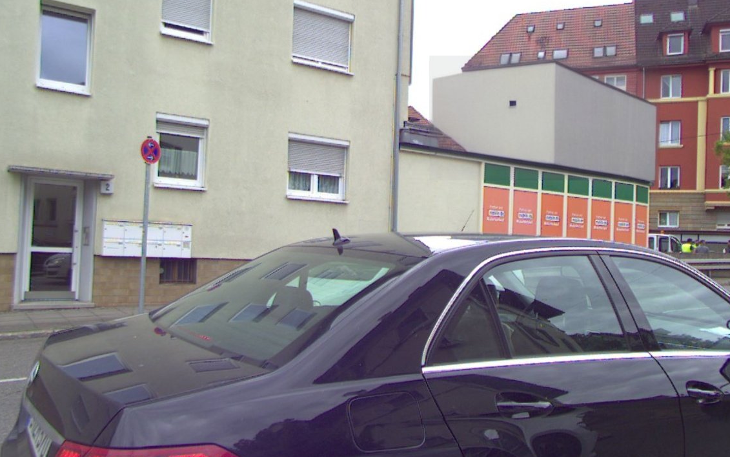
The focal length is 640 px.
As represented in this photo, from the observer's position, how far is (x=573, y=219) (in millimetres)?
19868

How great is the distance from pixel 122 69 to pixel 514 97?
44.1 m

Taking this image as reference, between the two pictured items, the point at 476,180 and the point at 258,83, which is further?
the point at 476,180

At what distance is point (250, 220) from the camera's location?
44.4 ft

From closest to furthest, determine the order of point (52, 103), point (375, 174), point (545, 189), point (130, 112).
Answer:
1. point (52, 103)
2. point (130, 112)
3. point (375, 174)
4. point (545, 189)

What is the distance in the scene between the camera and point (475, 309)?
3557 millimetres

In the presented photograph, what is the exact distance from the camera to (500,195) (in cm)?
1796

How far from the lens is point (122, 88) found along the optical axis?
11955 millimetres

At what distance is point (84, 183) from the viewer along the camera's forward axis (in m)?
11.8

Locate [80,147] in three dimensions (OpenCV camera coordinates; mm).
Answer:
(-5266, -1431, 11547)

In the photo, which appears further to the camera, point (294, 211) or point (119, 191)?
point (294, 211)

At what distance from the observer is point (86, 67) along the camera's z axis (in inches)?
461

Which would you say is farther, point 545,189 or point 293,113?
point 545,189

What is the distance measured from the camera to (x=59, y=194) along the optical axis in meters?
15.7

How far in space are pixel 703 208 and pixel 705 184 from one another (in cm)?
181

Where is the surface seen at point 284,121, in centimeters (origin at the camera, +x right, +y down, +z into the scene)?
(-178, -228, 1400)

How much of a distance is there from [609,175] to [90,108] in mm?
15948

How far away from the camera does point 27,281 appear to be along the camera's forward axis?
12433 mm

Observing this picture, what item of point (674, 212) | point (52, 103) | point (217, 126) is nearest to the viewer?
point (52, 103)

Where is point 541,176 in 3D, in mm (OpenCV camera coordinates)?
(5183, -1486, 18967)

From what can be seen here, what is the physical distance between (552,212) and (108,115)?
12.9 meters

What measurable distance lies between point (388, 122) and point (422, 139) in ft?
3.37

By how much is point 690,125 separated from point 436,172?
38.8 m
